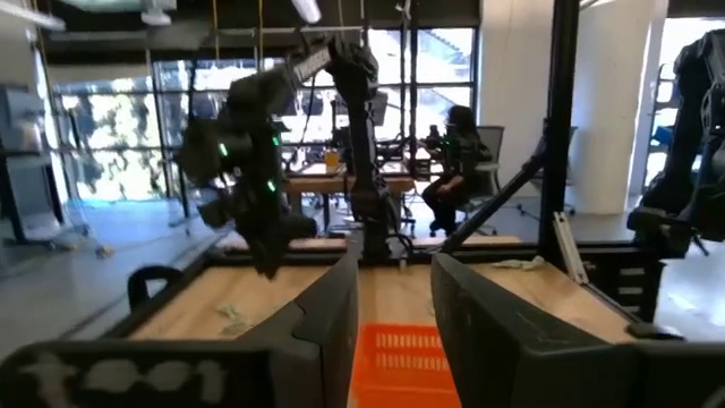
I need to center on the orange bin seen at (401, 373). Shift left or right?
The orange bin seen at (401, 373)? right.
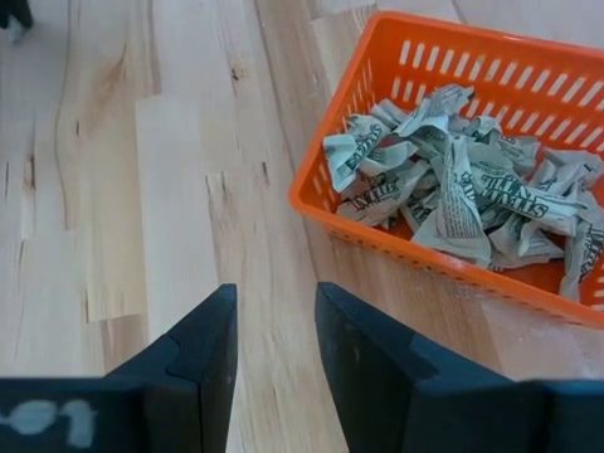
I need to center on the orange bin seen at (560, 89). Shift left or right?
The orange bin seen at (560, 89)? right.
